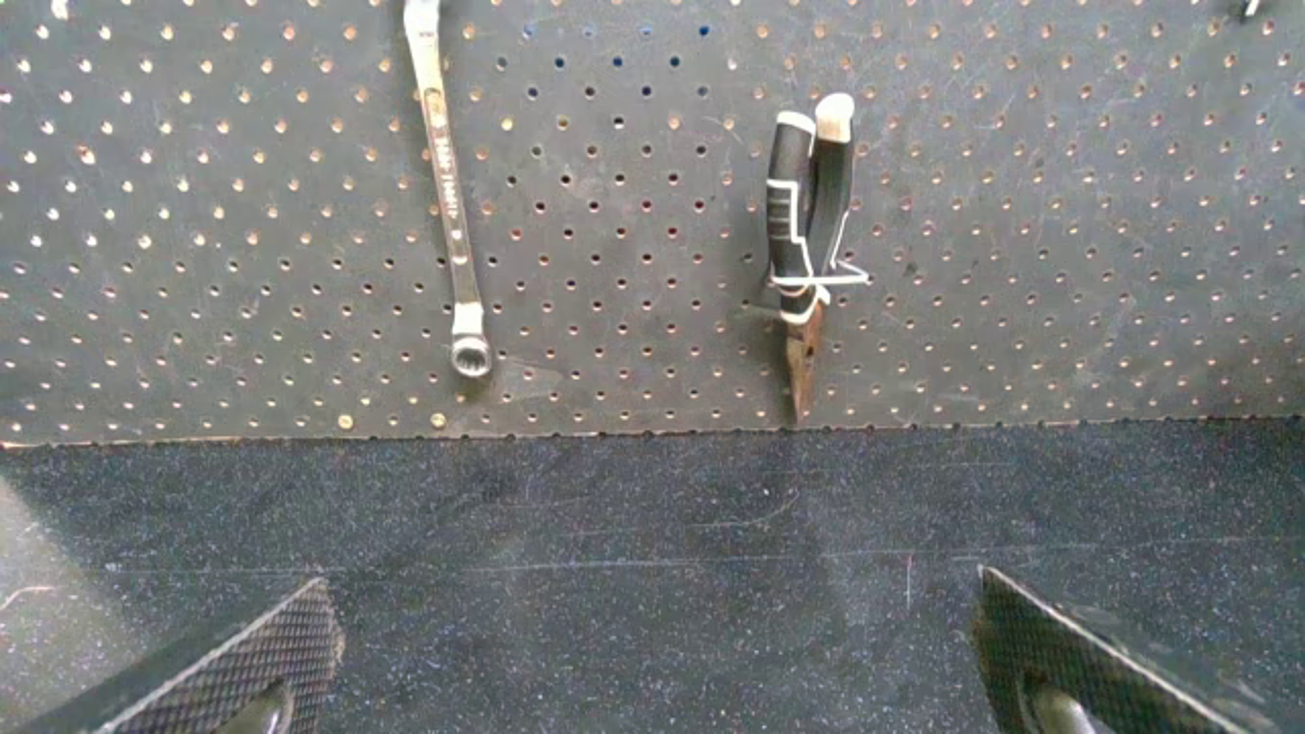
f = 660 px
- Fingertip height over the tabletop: 15.0 cm
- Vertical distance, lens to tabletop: 23.0 cm
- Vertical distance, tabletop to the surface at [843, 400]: 1.8 cm
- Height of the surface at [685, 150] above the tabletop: 15.6 cm
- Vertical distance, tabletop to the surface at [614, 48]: 20.0 cm
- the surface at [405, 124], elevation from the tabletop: 16.9 cm
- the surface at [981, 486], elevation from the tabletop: 0.0 cm
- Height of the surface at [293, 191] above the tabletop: 14.0 cm
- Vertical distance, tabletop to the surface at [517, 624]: 0.0 cm
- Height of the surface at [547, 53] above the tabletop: 19.8 cm
